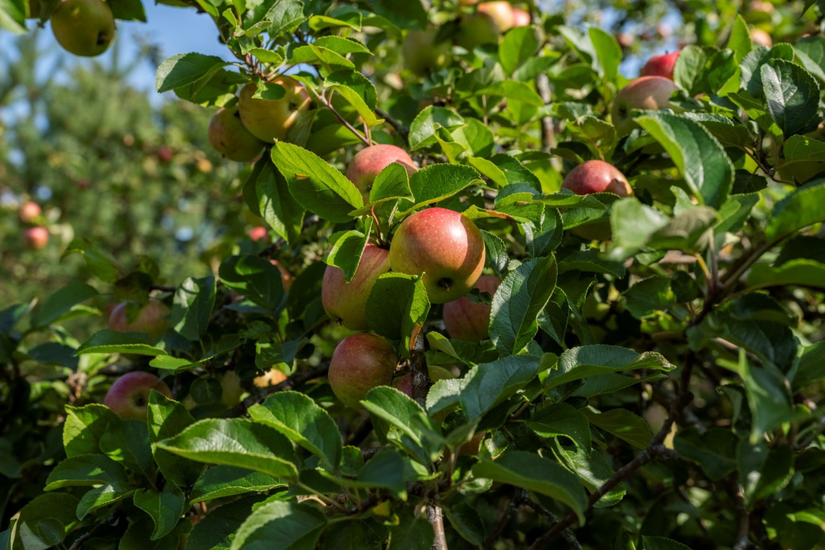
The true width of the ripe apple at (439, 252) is 7.2 centimeters.
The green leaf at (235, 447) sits 51.0 centimeters from the camera.
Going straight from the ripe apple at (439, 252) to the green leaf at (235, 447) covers 20.2 centimeters.
